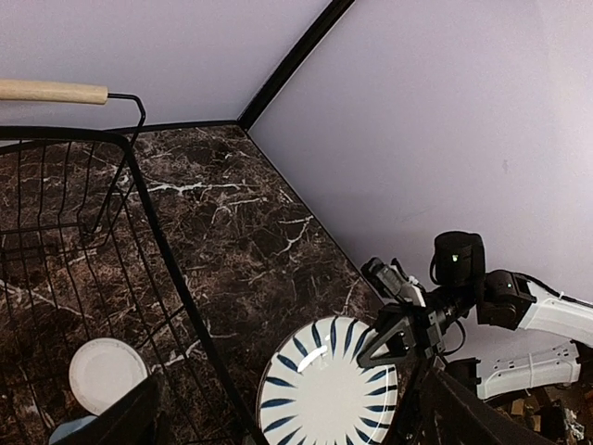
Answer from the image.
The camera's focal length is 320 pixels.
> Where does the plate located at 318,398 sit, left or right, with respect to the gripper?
right
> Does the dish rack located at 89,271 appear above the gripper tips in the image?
yes
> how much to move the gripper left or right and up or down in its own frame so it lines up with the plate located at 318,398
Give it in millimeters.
30 millimeters to the right, 222 millimeters down
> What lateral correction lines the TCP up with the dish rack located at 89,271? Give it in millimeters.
249 millimeters to the left
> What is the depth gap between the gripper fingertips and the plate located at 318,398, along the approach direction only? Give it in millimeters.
151 millimeters
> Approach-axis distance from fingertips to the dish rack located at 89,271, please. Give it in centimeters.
21.9 centimeters
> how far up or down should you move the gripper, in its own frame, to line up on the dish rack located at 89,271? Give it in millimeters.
103 millimeters down
